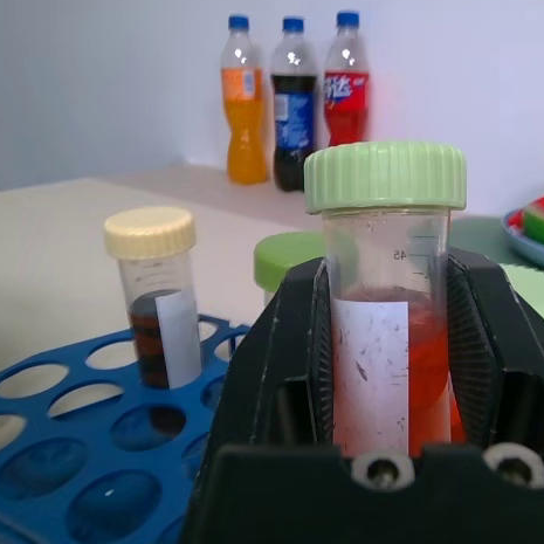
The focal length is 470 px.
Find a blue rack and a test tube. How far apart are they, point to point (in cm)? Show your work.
Blue rack: at (88, 474), depth ≈ 15.6 cm
Test tube: at (151, 240), depth ≈ 17.9 cm
Difference in the image plane ≈ 8.1 cm
Depth difference = 17.9 - 15.6 = 2.3 cm
Straight-line distance = √(difference in the image plane² + depth difference²) = √(8.1² + 2.3²) = 8.4 cm
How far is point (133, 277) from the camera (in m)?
0.186
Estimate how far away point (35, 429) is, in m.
0.179
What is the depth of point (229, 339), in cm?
26.3
